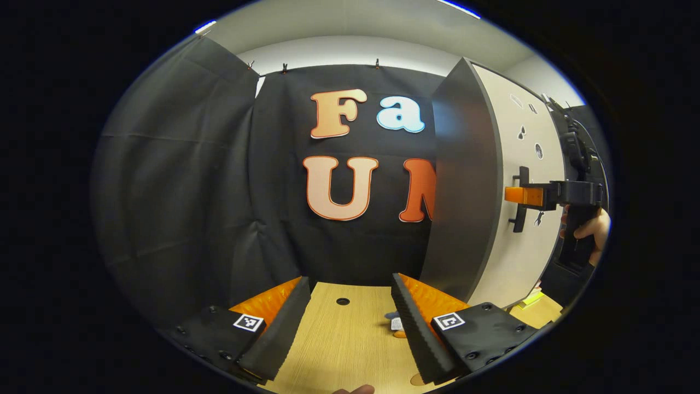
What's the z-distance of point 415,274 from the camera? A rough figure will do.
75 centimetres.
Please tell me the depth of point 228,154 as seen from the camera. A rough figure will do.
61 centimetres.
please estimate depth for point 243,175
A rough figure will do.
70 centimetres.
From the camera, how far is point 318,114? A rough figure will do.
77 centimetres.
